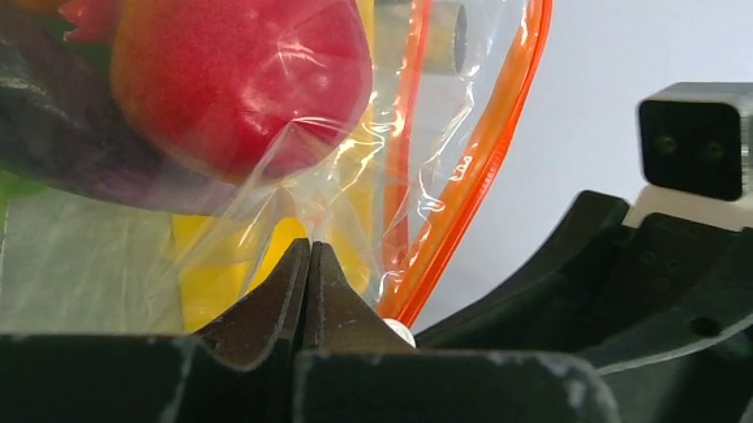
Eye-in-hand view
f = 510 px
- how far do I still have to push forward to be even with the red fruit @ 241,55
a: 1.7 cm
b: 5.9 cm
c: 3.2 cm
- c: 3.2 cm
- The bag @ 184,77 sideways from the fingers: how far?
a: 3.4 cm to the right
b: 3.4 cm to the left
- b: 3.4 cm to the left
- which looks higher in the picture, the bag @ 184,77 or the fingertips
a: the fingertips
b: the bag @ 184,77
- b: the bag @ 184,77
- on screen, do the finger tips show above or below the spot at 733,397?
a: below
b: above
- b: above
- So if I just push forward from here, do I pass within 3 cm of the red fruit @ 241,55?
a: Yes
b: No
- b: No
